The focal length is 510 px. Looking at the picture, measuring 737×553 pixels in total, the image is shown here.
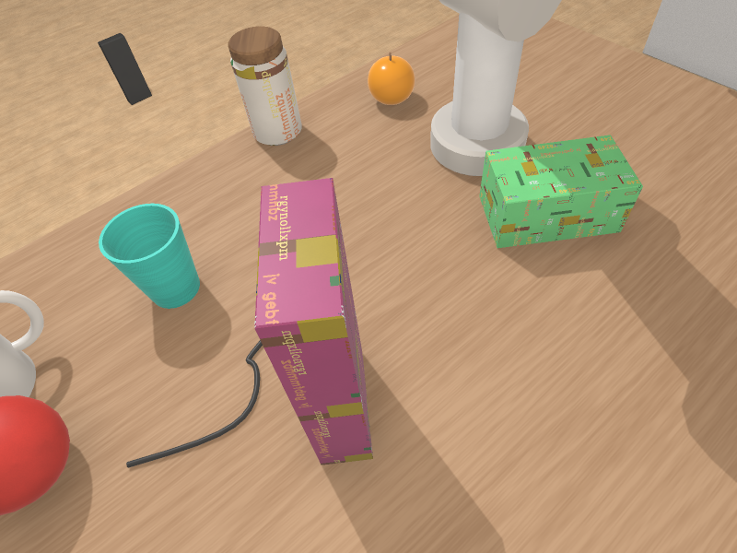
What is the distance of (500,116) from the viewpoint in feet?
1.76

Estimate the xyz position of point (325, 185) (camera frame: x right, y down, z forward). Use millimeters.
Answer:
(-24, -50, 278)

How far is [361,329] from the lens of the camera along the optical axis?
1.516ft

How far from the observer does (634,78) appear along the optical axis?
660 millimetres

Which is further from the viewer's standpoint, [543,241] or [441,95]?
[441,95]

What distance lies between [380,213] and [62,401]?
1.144 feet

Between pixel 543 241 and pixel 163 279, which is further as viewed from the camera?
pixel 543 241

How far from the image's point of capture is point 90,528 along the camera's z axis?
0.38m

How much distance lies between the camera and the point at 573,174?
47.2 centimetres

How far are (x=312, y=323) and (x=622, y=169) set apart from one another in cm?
37.8

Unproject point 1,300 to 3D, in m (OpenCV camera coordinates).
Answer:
(-0.298, 0.019, 0.410)

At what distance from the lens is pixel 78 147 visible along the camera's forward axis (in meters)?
1.94

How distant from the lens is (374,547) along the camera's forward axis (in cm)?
35.5

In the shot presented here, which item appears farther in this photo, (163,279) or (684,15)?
(684,15)

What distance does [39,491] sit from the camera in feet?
1.19

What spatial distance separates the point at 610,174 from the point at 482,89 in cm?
14.9

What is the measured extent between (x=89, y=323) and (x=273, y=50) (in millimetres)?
336
